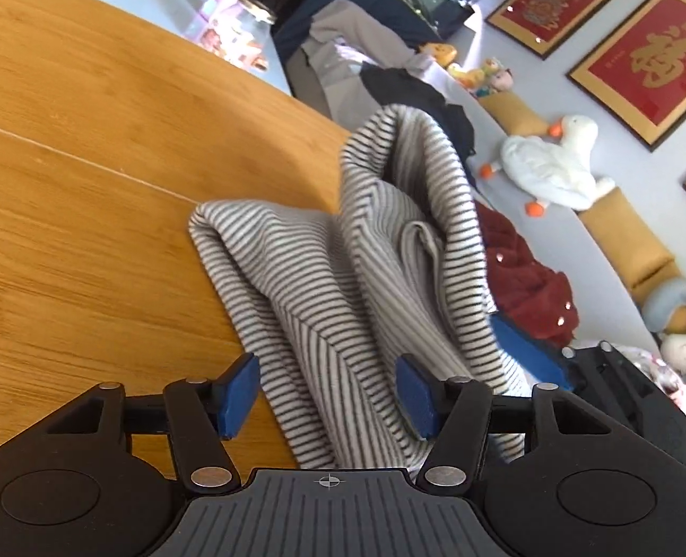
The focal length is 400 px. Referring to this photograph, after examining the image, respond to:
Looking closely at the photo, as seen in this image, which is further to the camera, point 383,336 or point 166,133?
point 166,133

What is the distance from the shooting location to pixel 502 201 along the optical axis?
1564mm

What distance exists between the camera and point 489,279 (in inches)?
31.63

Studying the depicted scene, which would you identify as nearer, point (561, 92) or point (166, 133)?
point (166, 133)

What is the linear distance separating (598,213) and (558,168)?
25.4 cm

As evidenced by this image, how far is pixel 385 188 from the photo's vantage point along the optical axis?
0.598 ft

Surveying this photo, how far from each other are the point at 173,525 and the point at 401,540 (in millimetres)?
34

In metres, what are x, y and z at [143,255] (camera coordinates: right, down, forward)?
(-0.095, -0.011, 0.172)

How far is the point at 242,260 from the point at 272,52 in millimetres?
1023

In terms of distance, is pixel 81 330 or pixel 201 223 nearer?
pixel 81 330

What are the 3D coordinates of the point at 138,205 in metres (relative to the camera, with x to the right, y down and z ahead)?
(-0.107, -0.038, 0.186)

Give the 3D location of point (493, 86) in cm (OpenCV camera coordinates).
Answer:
(87.1, -108.9, 197.3)

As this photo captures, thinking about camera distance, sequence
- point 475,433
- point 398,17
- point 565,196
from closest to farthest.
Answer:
point 475,433
point 565,196
point 398,17

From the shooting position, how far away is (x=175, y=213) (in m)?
0.204

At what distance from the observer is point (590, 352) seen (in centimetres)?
17.5

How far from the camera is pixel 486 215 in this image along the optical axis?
3.336 feet

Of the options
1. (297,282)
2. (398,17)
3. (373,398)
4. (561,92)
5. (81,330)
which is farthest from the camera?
(398,17)

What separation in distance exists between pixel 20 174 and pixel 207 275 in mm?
112

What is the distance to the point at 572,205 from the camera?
1.414 m

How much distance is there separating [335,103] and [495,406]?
1.654m

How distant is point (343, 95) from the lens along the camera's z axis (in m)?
1.541

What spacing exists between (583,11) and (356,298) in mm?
2604

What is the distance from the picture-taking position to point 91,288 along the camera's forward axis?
0.465 ft
